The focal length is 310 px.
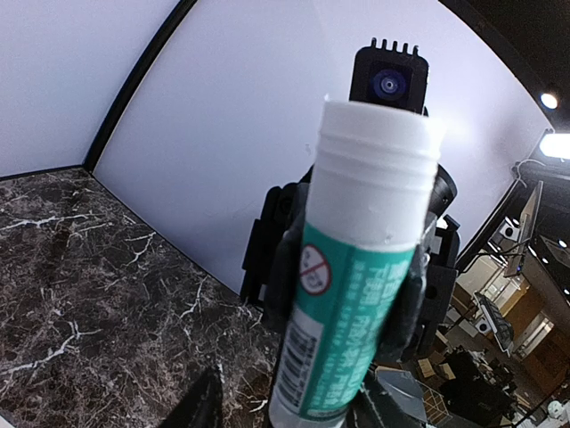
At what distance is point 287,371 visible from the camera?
6.5 cm

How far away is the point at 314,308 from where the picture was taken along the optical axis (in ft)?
0.188

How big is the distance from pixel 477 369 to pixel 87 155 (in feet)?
12.437

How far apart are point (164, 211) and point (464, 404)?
3615mm

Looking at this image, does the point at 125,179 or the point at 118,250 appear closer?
the point at 118,250

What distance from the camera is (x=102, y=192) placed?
713 millimetres

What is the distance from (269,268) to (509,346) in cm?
79.6

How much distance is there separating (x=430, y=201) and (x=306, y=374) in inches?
7.14

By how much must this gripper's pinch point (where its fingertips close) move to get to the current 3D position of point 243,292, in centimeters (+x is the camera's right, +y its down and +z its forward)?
(-2.0, -1.4, 6.4)

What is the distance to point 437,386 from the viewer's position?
107.90 inches

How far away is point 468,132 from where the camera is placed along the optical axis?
654 mm

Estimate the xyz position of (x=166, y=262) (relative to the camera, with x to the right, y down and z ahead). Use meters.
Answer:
(-0.256, 0.108, 0.667)

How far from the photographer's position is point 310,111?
70.5cm

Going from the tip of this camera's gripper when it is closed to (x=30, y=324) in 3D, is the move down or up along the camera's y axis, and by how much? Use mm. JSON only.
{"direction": "down", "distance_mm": 98}

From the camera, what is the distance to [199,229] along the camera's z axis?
0.811 metres

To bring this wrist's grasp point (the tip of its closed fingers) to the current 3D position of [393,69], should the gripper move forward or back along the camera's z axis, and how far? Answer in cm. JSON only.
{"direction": "forward", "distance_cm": 3.1}

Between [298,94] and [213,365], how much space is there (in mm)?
620

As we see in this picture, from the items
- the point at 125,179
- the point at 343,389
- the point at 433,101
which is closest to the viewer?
the point at 343,389

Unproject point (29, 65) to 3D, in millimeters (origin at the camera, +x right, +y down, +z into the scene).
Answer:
(-469, -283, 397)

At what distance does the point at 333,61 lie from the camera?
66.9cm

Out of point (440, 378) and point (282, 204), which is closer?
point (282, 204)

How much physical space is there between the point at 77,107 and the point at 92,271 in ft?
1.359

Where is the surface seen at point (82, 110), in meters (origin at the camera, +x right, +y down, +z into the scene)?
(-0.493, -0.266, 0.634)

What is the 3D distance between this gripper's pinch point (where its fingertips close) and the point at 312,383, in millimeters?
36

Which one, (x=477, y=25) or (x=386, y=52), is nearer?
(x=386, y=52)

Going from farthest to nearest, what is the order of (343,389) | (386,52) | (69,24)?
1. (69,24)
2. (386,52)
3. (343,389)

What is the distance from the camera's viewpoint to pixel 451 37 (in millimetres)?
604
